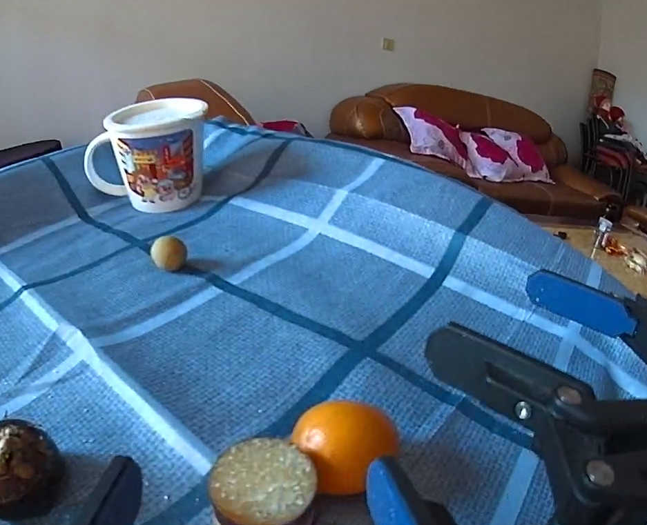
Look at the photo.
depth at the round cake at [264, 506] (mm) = 107
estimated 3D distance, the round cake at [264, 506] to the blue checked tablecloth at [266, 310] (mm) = 148
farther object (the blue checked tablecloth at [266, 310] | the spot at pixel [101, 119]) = spot at pixel [101, 119]
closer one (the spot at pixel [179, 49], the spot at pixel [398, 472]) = spot at pixel [398, 472]
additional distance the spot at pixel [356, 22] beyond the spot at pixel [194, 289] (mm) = 2168
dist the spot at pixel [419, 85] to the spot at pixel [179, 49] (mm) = 1488
